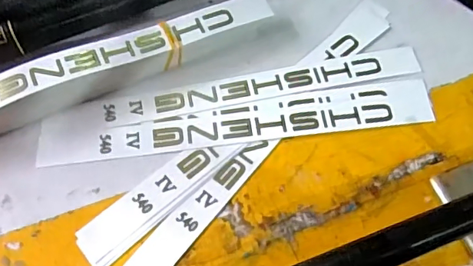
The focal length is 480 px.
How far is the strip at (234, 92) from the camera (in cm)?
28.6
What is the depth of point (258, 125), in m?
0.273
